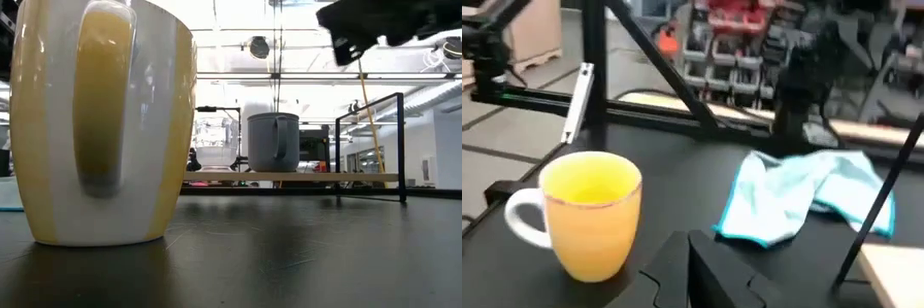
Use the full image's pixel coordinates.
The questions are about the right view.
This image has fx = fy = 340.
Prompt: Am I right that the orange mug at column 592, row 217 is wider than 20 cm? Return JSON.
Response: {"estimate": false}

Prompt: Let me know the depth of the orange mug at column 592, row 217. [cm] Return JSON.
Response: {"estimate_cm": 25.7}

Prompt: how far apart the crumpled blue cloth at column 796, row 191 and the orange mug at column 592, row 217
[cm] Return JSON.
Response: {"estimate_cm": 29.6}

